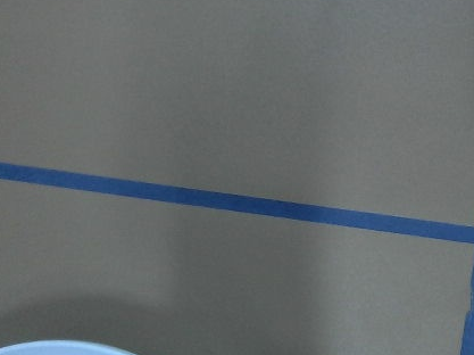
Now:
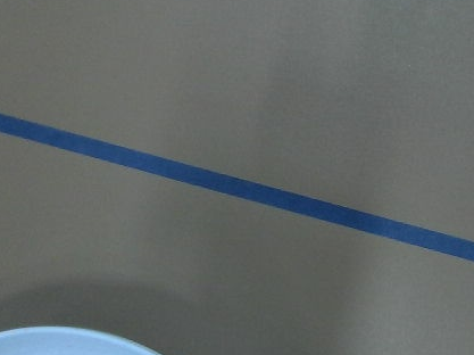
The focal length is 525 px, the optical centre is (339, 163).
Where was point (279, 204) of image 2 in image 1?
[225, 206]
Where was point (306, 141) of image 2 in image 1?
[241, 147]
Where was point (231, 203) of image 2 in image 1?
[181, 210]
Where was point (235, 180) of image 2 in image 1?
[183, 189]
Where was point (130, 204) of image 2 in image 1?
[90, 223]
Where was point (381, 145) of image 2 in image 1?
[309, 141]
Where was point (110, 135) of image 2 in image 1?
[63, 164]
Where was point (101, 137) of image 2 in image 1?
[55, 166]
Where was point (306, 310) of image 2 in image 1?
[262, 297]
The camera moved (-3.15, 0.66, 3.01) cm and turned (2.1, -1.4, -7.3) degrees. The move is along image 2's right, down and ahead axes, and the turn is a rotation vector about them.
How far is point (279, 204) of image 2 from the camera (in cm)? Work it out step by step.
Match in image 1: (225, 206)
Lens distortion: small
With the camera's turn undone = (225, 206) rotated by (-2.1, 1.4, 7.3) degrees = (232, 211)
Parallax in x = 232 - 279 = -47 px
Pixels from centre = 232 - 339 = -107 px
Depth = (focal length × move right - pixels from centre × move ahead) / parallax = (525 × (-3.15) - (-107) × 3.01) / (-47) = (-1653.75 - (-322.07)) / (-47) = -1331.68 / (-47) = 28.3 cm
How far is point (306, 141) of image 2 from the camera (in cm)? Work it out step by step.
Match in image 1: (241, 147)
Lens distortion: small
With the camera's turn undone = (241, 147) rotated by (-2.1, 1.4, 7.3) degrees = (256, 155)
Parallax in x = 256 - 306 = -50 px
Pixels from centre = 256 - 339 = -83 px
Depth = (focal length × move right - pixels from centre × move ahead) / parallax = (525 × (-3.15) - (-83) × 3.01) / (-50) = (-1653.75 - (-249.83)) / (-50) = -1403.92 / (-50) = 28.1 cm
